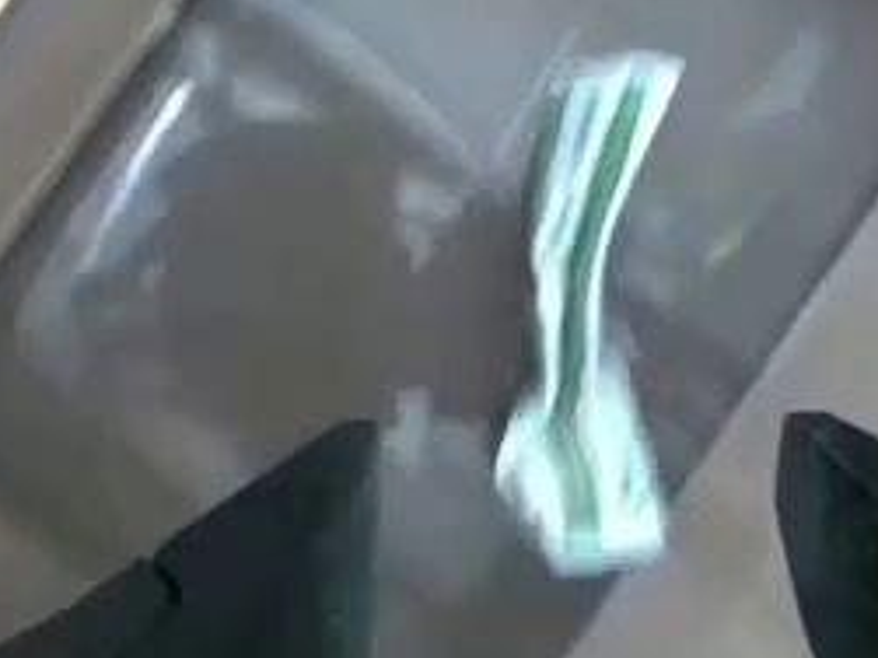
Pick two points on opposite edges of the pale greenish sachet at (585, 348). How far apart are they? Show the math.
Physical size ≈ 9.0 cm
Opposite edges: (577, 576), (596, 62)
Size in pixels = √((596 − 577)² + (576 − 62)²) = 514 px
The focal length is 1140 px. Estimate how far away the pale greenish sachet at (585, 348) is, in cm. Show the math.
Distance from the camera = focal length × physical size ÷ size in pixels = 1140 × 9.0 ÷ 514 = 20.0 cm
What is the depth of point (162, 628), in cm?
6.4
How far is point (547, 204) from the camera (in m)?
0.20
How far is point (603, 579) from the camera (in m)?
0.20
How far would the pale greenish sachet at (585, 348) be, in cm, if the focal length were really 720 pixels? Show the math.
Distance from the camera = focal length × physical size ÷ size in pixels = 720 × 9.0 ÷ 514 = 12.6 cm
